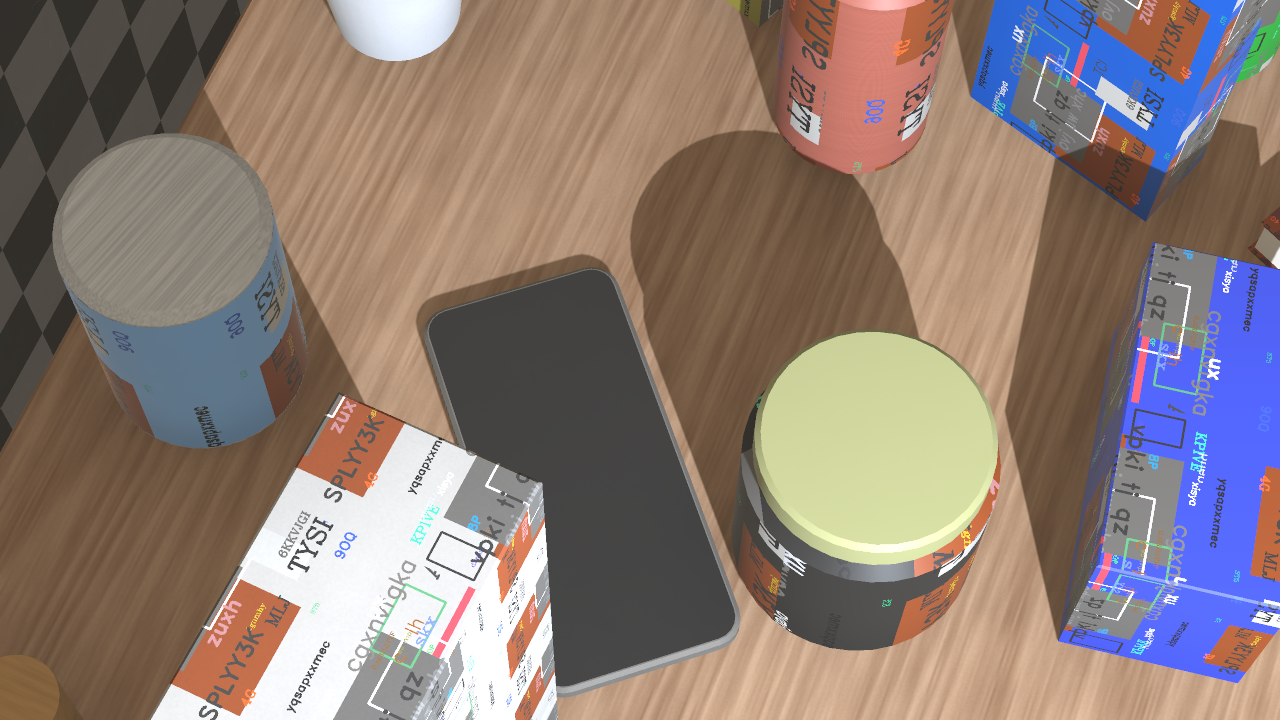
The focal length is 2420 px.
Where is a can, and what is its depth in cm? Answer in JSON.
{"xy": [183, 288], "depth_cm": 80.2}
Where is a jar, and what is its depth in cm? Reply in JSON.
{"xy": [864, 489], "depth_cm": 78.9}
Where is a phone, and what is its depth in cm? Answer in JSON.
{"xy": [598, 467], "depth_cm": 88.7}
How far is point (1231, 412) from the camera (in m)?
0.823
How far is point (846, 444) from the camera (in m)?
0.796
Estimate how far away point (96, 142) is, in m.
1.573
